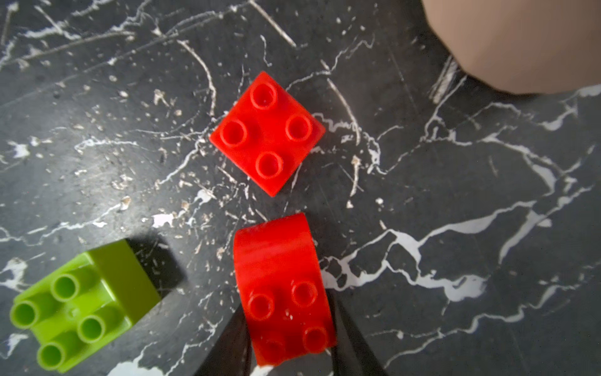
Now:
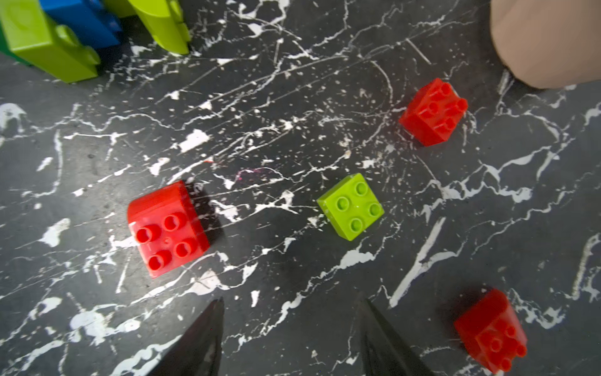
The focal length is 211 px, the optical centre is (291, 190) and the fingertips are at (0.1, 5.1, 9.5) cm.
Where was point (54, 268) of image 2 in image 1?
out of view
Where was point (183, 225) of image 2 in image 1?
out of view
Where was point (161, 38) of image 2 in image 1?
out of view
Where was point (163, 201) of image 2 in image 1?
out of view
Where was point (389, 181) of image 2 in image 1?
[200, 252]
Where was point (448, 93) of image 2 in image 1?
[267, 106]
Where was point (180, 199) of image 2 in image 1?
out of view
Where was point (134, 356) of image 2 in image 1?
out of view
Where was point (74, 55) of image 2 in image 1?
out of view
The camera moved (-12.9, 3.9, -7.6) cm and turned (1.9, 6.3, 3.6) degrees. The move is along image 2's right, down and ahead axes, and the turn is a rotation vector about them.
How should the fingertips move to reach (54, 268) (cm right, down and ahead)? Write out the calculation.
Match in image 1: out of view, so can't triangulate
Depth by eye ~ 13.4 cm
Right of the camera ~ -15.1 cm
Down from the camera ~ 4.6 cm
Offset = (right, down, depth) - fingertips = (-15.1, 4.6, 13.4) - (0.1, 5.1, 9.5) = (-15.2, -0.5, 3.9) cm
If I closed now, would that point be between the fingertips? no
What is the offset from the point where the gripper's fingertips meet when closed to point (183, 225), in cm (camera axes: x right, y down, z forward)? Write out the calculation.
Match in image 1: out of view, so can't triangulate
Depth by eye ~ 12.7 cm
Right of the camera ~ -6.5 cm
Down from the camera ~ 1.9 cm
Offset = (right, down, depth) - fingertips = (-6.5, 1.9, 12.7) - (0.1, 5.1, 9.5) = (-6.6, -3.2, 3.2) cm
If I closed now, would that point be between the fingertips? no
